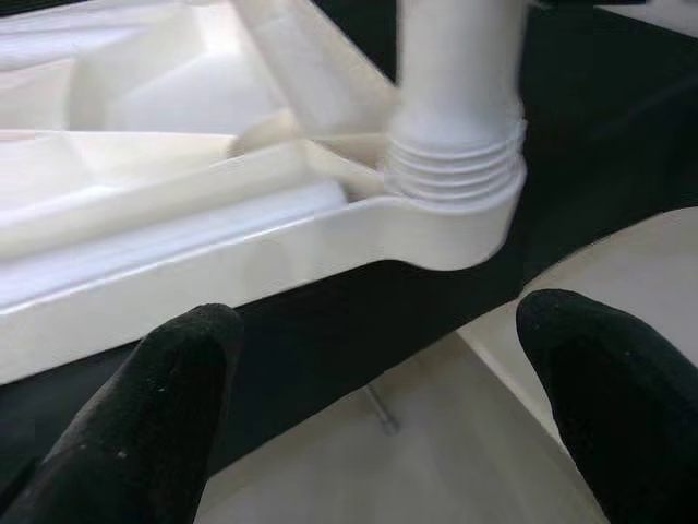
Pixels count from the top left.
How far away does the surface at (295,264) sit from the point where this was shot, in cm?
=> 15.4 cm.
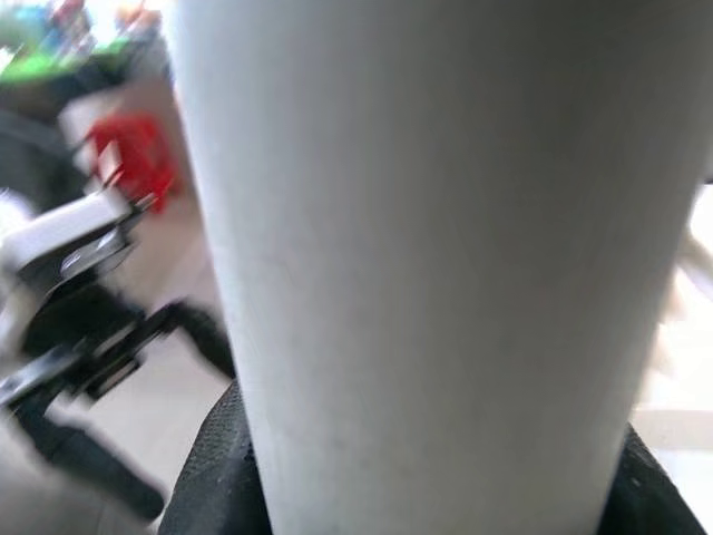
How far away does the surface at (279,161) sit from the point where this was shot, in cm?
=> 4.6 cm.
